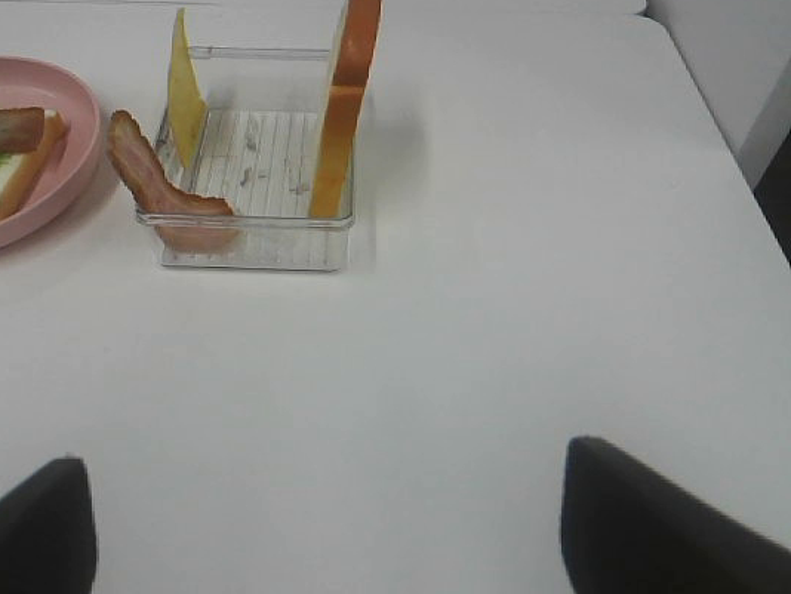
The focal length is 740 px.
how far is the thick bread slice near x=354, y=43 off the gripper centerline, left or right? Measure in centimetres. 2.9 centimetres to the right
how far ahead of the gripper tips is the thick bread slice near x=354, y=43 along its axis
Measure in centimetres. Around 34.8 centimetres
